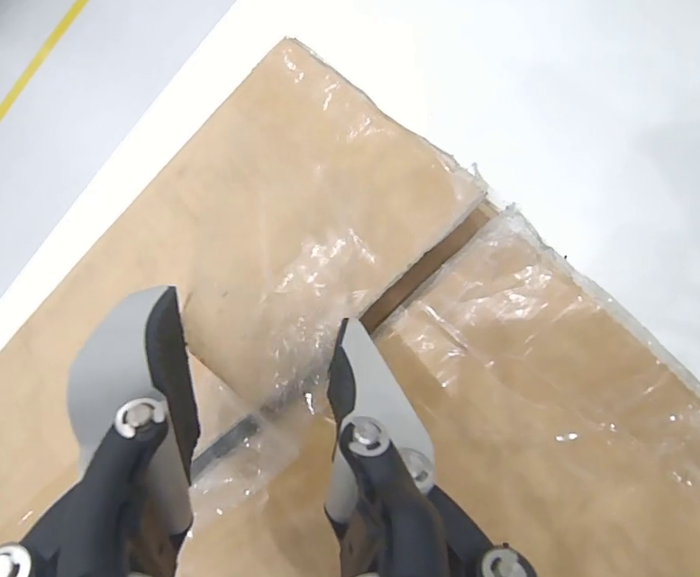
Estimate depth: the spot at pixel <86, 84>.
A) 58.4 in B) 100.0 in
A
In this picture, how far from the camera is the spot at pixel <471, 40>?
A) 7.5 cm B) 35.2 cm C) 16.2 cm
B
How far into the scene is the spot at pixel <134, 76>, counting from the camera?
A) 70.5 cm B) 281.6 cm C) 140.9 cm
C
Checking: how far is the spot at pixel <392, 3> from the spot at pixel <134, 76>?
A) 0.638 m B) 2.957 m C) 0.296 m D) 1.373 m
D
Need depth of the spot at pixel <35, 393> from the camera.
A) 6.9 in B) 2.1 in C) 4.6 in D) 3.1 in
A
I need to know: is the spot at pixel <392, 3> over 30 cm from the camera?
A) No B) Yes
B
